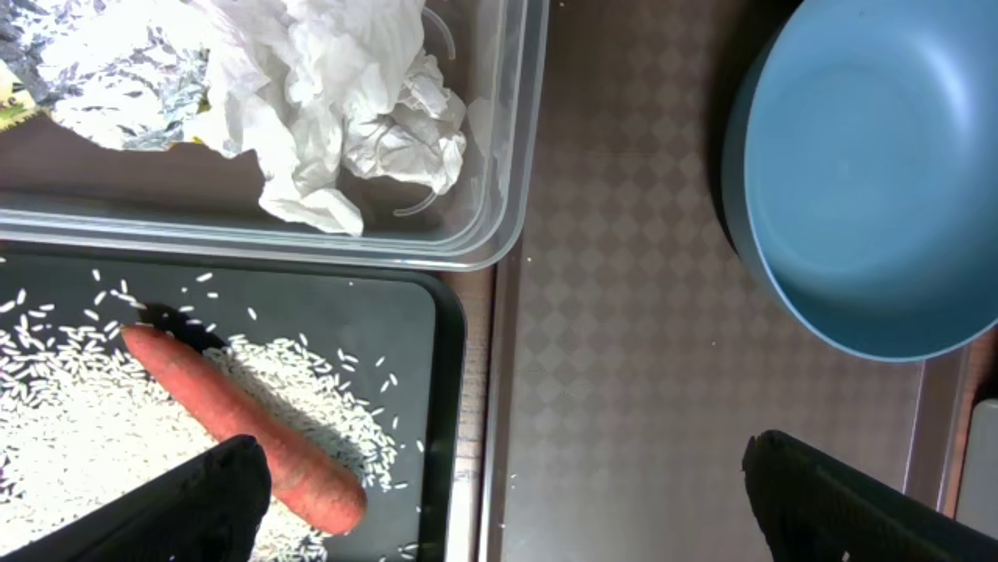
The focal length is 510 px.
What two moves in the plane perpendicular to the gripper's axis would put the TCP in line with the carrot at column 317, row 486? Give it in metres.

Shift 0.082 m left and 0.109 m down.

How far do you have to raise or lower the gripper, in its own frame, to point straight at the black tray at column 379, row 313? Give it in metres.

Shift 0.051 m down.

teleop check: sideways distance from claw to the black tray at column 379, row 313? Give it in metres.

Best guess: 0.060 m left.

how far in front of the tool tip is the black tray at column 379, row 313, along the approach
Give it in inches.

It's 5.7 in.

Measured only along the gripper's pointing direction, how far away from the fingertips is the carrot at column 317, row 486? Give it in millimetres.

Roughly 91 mm.

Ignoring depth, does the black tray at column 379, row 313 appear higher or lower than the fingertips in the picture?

In the picture, the black tray at column 379, row 313 appears higher than the fingertips.

